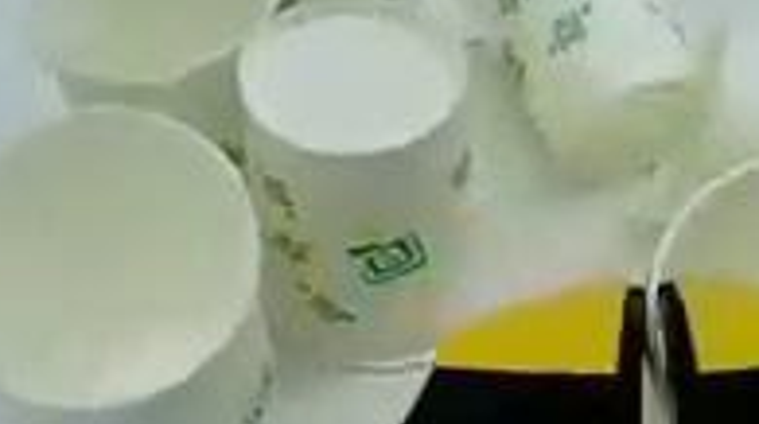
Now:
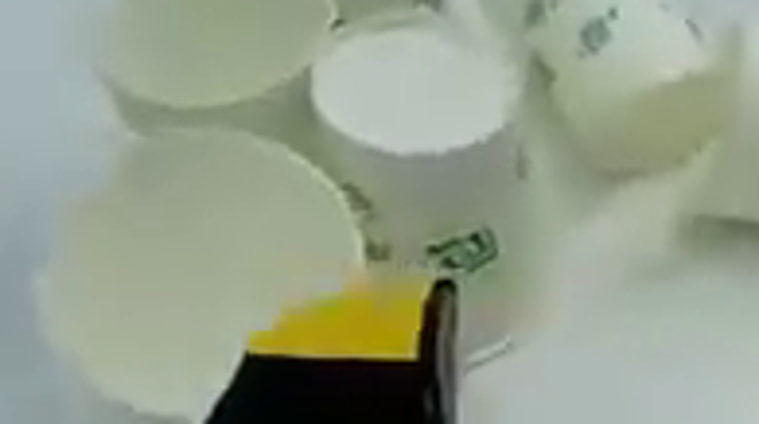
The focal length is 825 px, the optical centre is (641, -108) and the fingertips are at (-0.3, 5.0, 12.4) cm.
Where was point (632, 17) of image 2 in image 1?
[610, 14]
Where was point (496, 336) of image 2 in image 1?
[418, 349]
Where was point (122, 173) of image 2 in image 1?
[14, 151]
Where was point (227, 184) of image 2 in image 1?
[134, 169]
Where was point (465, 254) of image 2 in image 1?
[389, 260]
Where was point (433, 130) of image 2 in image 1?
[362, 127]
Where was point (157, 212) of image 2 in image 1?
[59, 195]
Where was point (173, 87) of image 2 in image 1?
[99, 62]
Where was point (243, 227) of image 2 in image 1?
[145, 219]
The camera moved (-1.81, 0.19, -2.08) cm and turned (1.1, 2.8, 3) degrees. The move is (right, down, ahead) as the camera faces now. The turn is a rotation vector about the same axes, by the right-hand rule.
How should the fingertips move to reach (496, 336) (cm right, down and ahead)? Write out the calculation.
Match in image 1: (418, 349)
Lens distortion: too large to triangulate
Depth by eye ≈ 21.2 cm
Right of the camera ≈ -4.2 cm
Down from the camera ≈ 12.9 cm
Offset = (right, down, depth) − fingertips = (-4.2, 12.9, 21.2) − (-0.3, 5.0, 12.4) = (-3.9, 7.9, 8.8) cm
Between the fingers? no
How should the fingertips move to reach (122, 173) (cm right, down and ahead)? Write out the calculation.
Match in image 1: (14, 151)
Lens distortion: too large to triangulate
Depth by eye ≈ 15.1 cm
Right of the camera ≈ -11.7 cm
Down from the camera ≈ 6.3 cm
Offset = (right, down, depth) − fingertips = (-11.7, 6.3, 15.1) − (-0.3, 5.0, 12.4) = (-11.4, 1.3, 2.7) cm
Between the fingers? no
